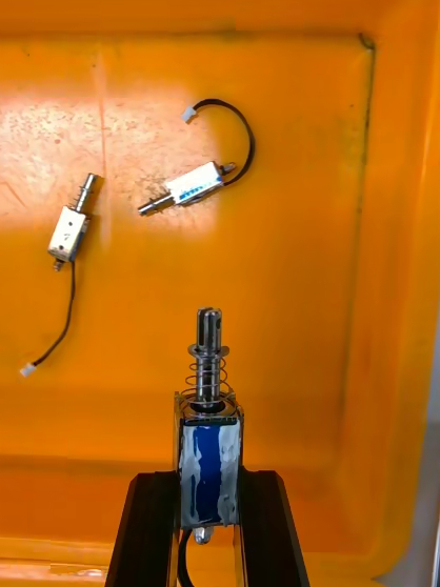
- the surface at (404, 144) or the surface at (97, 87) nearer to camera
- the surface at (404, 144)
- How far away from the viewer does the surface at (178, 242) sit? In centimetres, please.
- 25.2 cm
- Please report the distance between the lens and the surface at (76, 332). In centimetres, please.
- 26.7 cm
